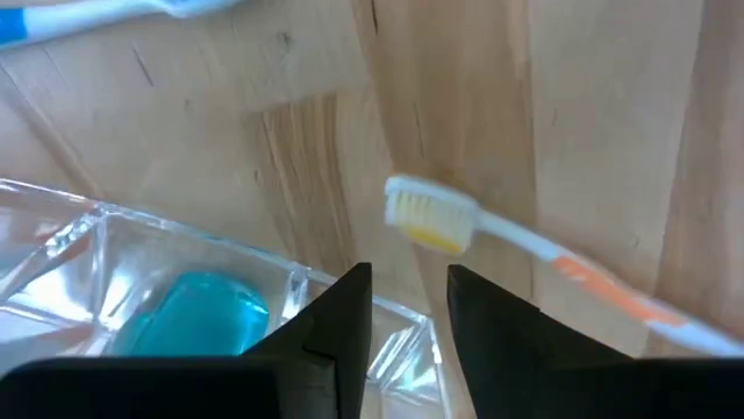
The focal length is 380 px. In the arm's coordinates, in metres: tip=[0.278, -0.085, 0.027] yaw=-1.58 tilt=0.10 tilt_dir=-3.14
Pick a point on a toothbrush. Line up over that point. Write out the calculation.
Toothbrush: pixel (437, 215)
Going straight down, the gripper lands at: (404, 239)
Gap right in the image ≈ 0.010 m
Gap up in the image ≈ 0.009 m
Image right, in the arm's axes = (cos(yaw), sin(yaw)) = (cos(-1.58), sin(-1.58)) = (-0.009, -1.000)
Image up, in the arm's axes = (-sin(yaw), cos(yaw)) = (1.000, -0.009)
Move = gap right * image right + gap up * image up = 0.010 * (-0.009, -1.000) + 0.009 * (1.000, -0.009) = (0.009, -0.010) m
Target = tip + move = (0.278, -0.085) + (0.009, -0.010) = (0.287, -0.095) m
Distance to move = sqrt(0.009^2 + (-0.010)^2) = 0.013 m
Lined up already (within 0.02 m)? 0.013 < 0.02, so yes
